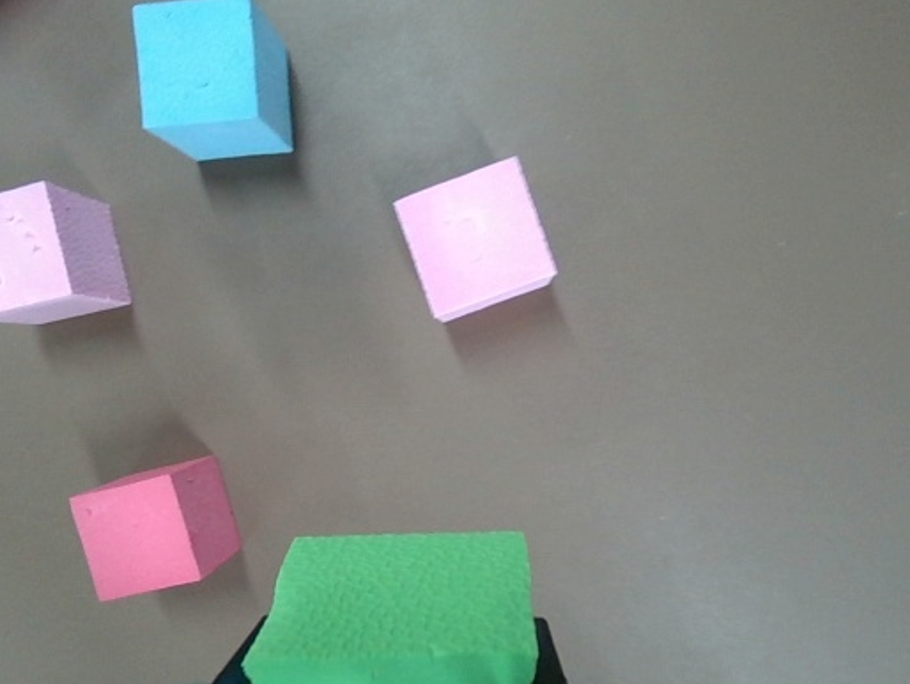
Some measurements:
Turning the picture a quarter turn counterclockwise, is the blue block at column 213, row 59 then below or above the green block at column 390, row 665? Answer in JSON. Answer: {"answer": "below"}
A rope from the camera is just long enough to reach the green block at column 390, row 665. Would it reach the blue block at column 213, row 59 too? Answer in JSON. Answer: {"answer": "no"}
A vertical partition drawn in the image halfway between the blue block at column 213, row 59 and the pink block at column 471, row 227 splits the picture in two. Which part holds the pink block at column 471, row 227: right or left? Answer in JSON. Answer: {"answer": "right"}
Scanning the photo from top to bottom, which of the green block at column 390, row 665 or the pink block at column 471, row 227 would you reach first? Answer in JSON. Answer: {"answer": "the pink block"}
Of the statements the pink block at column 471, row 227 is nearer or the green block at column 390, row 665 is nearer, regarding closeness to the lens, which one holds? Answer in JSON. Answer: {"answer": "the green block is nearer"}
